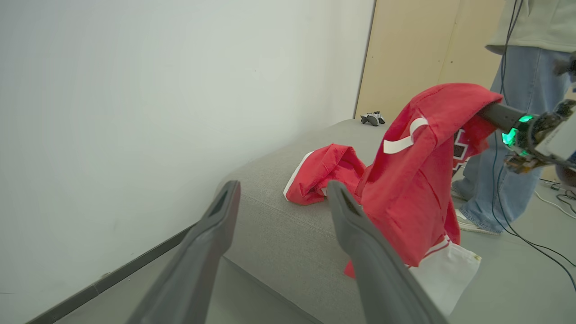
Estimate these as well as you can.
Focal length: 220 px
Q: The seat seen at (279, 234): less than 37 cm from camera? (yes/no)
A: No
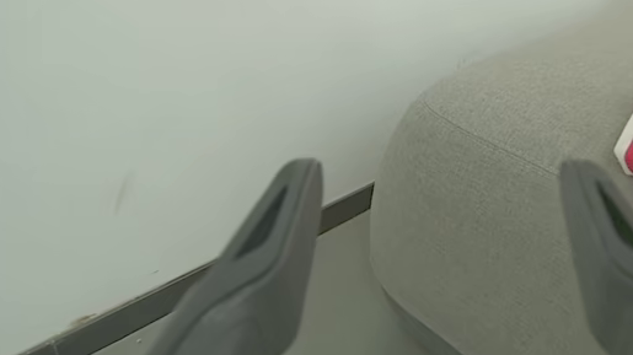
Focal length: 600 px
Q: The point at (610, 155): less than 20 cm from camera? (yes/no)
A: No
